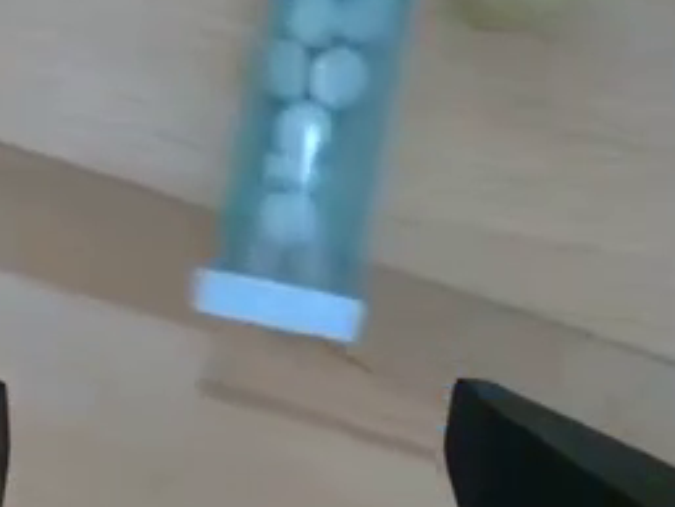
**Can you tell if the pale-blue bottle at (305, 132) is closer to the camera than the surface at (605, 269)?
[A] Yes
[B] No**
[A] Yes

**Please estimate how far the surface at (148, 127) lies from the surface at (605, 269).
[A] 4 centimeters
[B] 9 centimeters
[C] 3 centimeters
[D] 6 centimeters**
[B] 9 centimeters

**I'd like the distance from the camera to the surface at (439, 355).
[A] 15 centimeters
[B] 7 centimeters
[C] 32 centimeters**
[C] 32 centimeters

**From the camera's point of view, is the surface at (303, 203) more than 30 centimeters away?
[A] Yes
[B] No**
[B] No

**Is the surface at (148, 127) out past 20 centimeters from the camera?
[A] No
[B] Yes**
[A] No

**How far off is the surface at (437, 111) from whoever took this picture?
[A] 17 centimeters
[B] 10 centimeters**
[A] 17 centimeters

